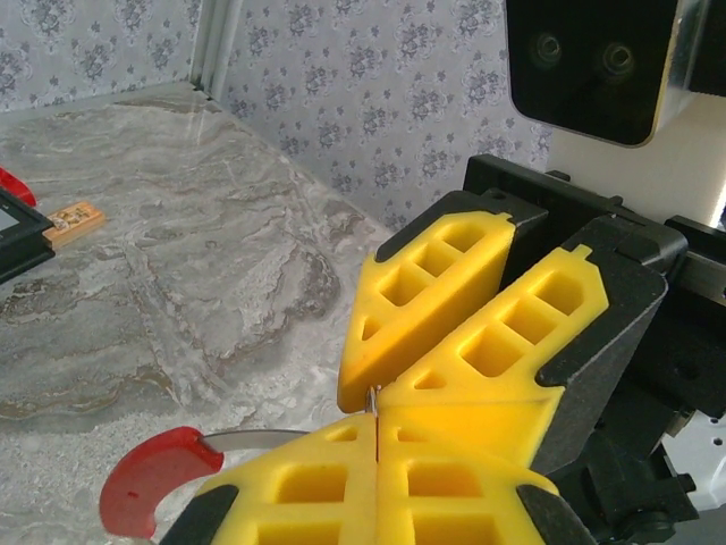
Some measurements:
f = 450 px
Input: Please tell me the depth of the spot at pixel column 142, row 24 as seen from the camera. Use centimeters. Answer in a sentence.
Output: Along the camera's viewing axis, the spot at pixel column 142, row 24 is 62.2 centimeters out.
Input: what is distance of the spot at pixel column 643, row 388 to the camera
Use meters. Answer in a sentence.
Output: The spot at pixel column 643, row 388 has a depth from the camera of 0.129 meters.
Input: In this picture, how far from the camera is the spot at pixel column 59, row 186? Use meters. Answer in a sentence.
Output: The camera is separated from the spot at pixel column 59, row 186 by 0.475 meters.
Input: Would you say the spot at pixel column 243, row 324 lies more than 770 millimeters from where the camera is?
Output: no
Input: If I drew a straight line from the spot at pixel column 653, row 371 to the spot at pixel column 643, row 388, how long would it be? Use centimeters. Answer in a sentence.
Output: As the crow flies, the spot at pixel column 653, row 371 to the spot at pixel column 643, row 388 is 0.6 centimeters.
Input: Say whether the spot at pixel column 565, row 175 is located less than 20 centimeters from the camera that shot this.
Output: yes
